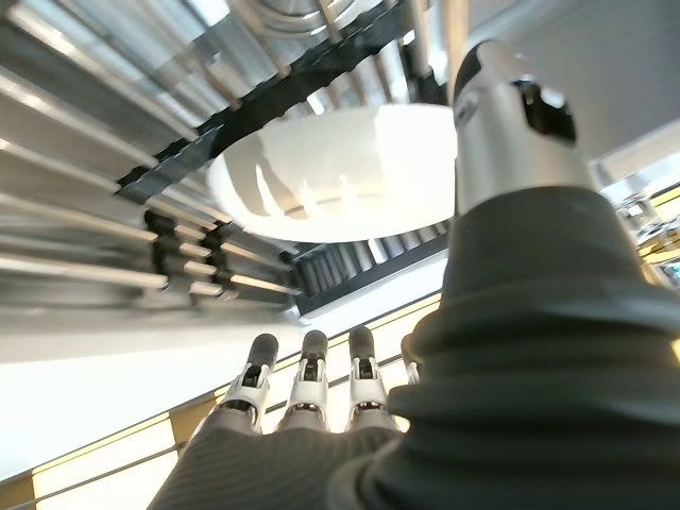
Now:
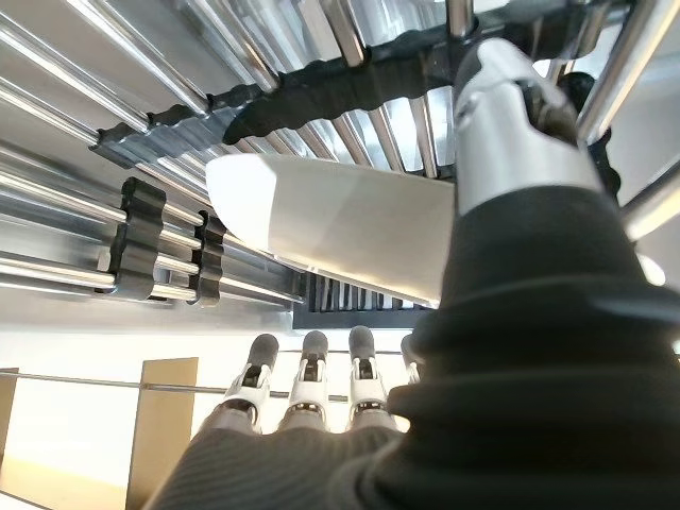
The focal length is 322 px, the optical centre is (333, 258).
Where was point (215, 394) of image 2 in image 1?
hidden
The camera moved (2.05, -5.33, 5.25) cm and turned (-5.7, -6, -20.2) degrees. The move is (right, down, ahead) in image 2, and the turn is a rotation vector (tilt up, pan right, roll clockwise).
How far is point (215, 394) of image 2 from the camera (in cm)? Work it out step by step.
Match in image 1: hidden, so can't triangulate
Estimated depth ~ 53.6 cm
